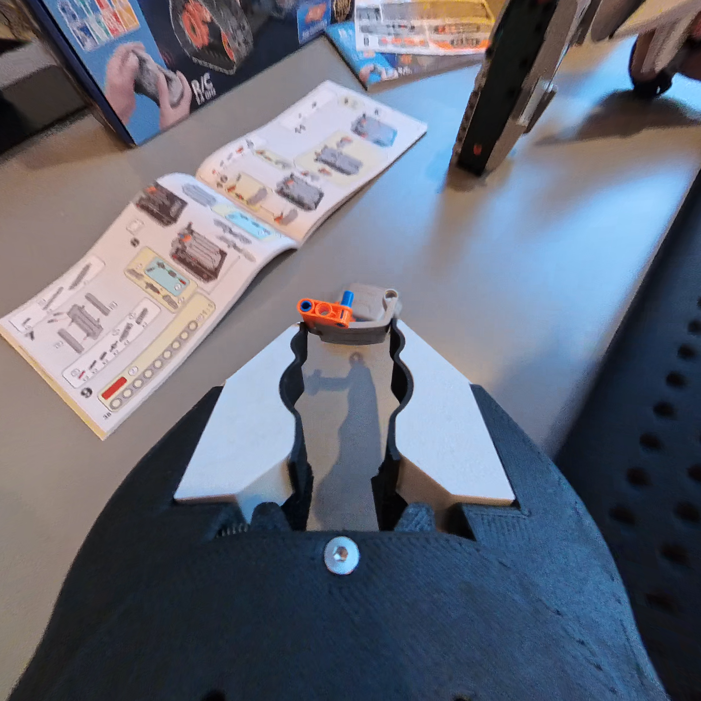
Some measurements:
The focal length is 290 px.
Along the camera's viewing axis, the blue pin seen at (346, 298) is 12.9 cm out.
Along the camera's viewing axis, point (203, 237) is 21.5 cm out.
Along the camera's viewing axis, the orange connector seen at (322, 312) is 13.0 cm out.
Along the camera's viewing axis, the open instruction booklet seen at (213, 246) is 21.1 cm out.
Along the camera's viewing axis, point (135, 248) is 22.0 cm out.
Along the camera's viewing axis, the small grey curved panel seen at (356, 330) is 13.4 cm out.
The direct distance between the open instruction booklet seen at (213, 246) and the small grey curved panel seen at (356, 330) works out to 14.3 cm.
